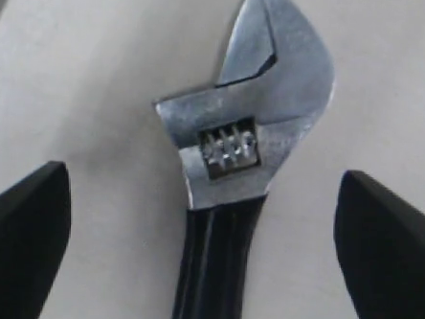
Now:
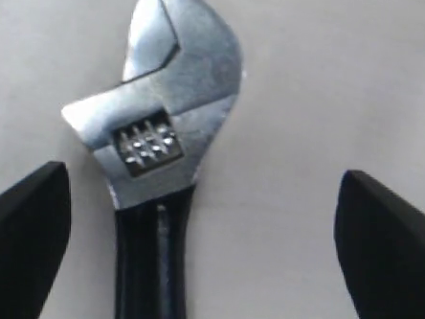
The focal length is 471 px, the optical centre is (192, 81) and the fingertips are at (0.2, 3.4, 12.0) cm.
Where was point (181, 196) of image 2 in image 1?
[252, 204]
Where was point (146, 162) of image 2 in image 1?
[226, 165]
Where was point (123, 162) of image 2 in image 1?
[205, 163]
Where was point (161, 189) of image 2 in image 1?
[235, 194]
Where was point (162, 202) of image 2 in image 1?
[234, 208]
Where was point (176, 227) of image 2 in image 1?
[242, 234]
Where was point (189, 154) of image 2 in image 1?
[266, 164]
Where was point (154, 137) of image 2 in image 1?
[238, 142]
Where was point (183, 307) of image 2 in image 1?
[239, 311]
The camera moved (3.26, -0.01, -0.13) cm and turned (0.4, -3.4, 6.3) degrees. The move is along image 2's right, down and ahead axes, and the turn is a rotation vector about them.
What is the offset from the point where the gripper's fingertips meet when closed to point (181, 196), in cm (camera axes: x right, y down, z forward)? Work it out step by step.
Same point in image 1: (252, 204)
Lens distortion: small
With the camera's turn undone = (252, 204) rotated by (-0.4, 3.4, -6.3) degrees = (294, 200)
Disparity in x = 294 - 181 = 113 px
Pixels from centre = 294 - 192 = 102 px
Depth = (focal length * move right - pixels from centre * move ahead) / disparity = (471 * 3.26 - 102 * (-0.13)) / 113 = (1535.46 - (-13.26)) / 113 = 1548.72 / 113 = 13.7 cm
Right of the camera = (x - centre x) * depth / focal length = (181 - 192) * 13.7 / 471 = -0.3 cm
Down from the camera = (y - centre y) * depth / focal length = (196 - 81) * 13.7 / 471 = 3.3 cm
From the fingertips = (right, down, depth) - fingertips = (-0.3, 3.3, 13.7) - (0.2, 3.4, 12.0) = (-0.5, -0.1, 1.7) cm
If I closed now, would that point be between the fingertips? no
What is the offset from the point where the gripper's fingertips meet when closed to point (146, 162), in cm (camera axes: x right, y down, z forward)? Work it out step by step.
Same point in image 1: (226, 165)
Lens distortion: small
With the camera's turn undone = (226, 165) rotated by (-0.4, 3.4, -6.3) degrees = (264, 163)
Disparity in x = 264 - 146 = 118 px
Pixels from centre = 264 - 192 = 72 px
Depth = (focal length * move right - pixels from centre * move ahead) / disparity = (471 * 3.26 - 72 * (-0.13)) / 118 = (1535.46 - (-9.36)) / 118 = 1544.82 / 118 = 13.1 cm
Right of the camera = (x - centre x) * depth / focal length = (146 - 192) * 13.1 / 471 = -1.3 cm
Down from the camera = (y - centre y) * depth / focal length = (162 - 81) * 13.1 / 471 = 2.3 cm
From the fingertips = (right, down, depth) - fingertips = (-1.3, 2.3, 13.1) - (0.2, 3.4, 12.0) = (-1.5, -1.1, 1.1) cm
If I closed now, would that point be between the fingertips? maybe
